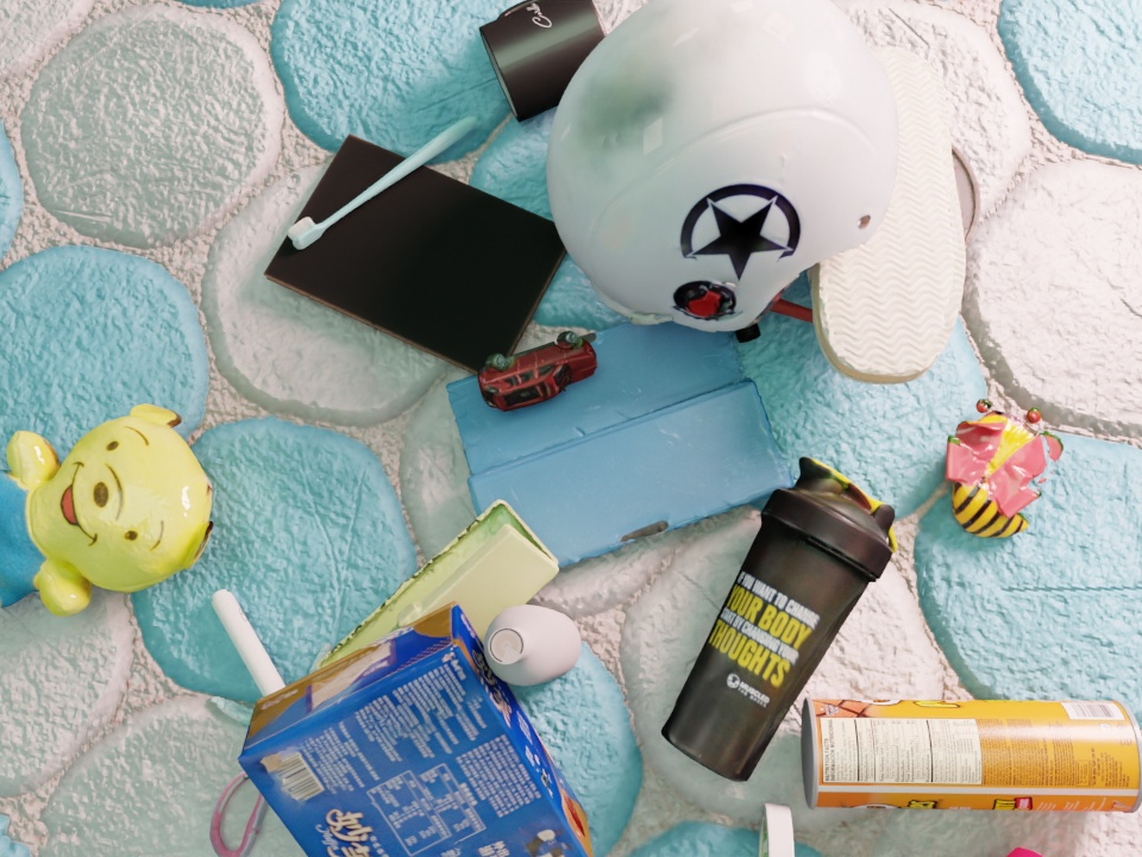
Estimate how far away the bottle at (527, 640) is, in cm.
72.6
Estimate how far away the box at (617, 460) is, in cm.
82.8
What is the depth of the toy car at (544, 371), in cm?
81.9
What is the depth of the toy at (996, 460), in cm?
80.5
